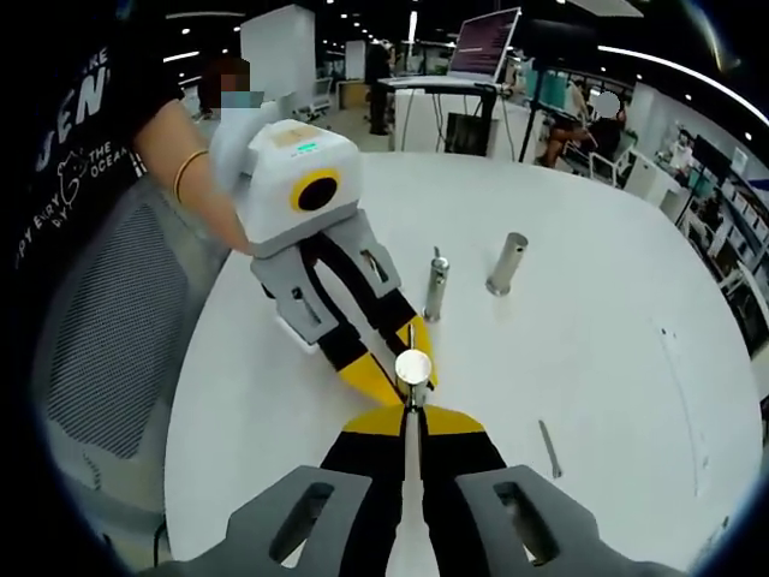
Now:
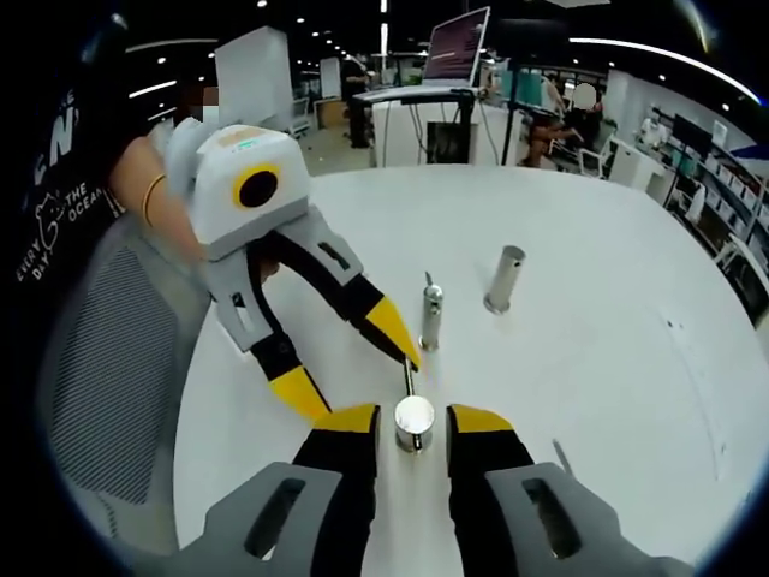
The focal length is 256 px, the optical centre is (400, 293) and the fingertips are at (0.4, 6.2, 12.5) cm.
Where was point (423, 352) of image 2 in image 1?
[425, 323]
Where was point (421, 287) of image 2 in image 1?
[430, 260]
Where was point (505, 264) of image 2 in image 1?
[509, 249]
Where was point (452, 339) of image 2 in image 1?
[453, 313]
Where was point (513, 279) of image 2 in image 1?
[515, 263]
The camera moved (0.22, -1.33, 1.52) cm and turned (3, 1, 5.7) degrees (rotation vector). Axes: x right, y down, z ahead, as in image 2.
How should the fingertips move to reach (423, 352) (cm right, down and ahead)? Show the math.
Same point in image 1: (425, 323)
Lens distortion: too large to triangulate
Depth ≈ 20.5 cm
Right of the camera = (x - centre x) × depth / focal length = (423 - 400) × 20.5 / 256 = 1.8 cm
Down from the camera = (y - centre y) × depth / focal length = (352 - 293) × 20.5 / 256 = 4.7 cm
From the fingertips = (right, down, depth) - fingertips = (1.8, 4.7, 20.5) - (0.4, 6.2, 12.5) = (1.4, -1.5, 8.0) cm
Is that point where the fingertips would close? no
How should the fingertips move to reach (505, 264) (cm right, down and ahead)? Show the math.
Same point in image 1: (509, 249)
Lens distortion: too large to triangulate
Depth ≈ 19.6 cm
Right of the camera ≈ 8.6 cm
Down from the camera ≈ -2.4 cm
From the fingertips = (right, down, depth) - fingertips = (8.6, -2.4, 19.6) - (0.4, 6.2, 12.5) = (8.2, -8.6, 7.1) cm
Is that point where the fingertips would close? no
